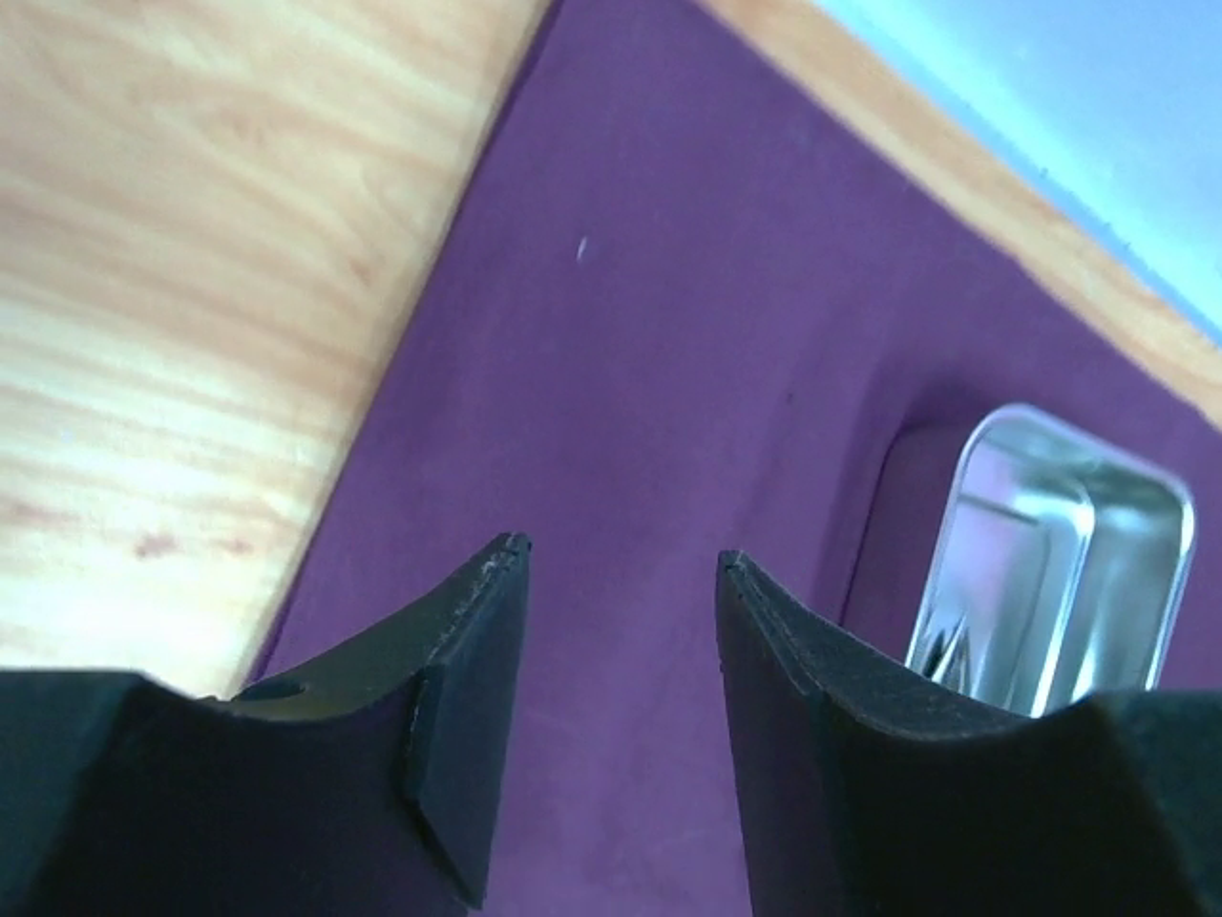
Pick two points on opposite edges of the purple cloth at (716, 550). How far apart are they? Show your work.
True span ≈ 30.4 cm
Endpoints: (500, 817), (973, 233)
Span in the image = √((973 − 500)² + (817 − 233)²) = 752 px
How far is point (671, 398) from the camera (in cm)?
27.0
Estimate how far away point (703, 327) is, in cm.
27.3
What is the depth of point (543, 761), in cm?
26.0
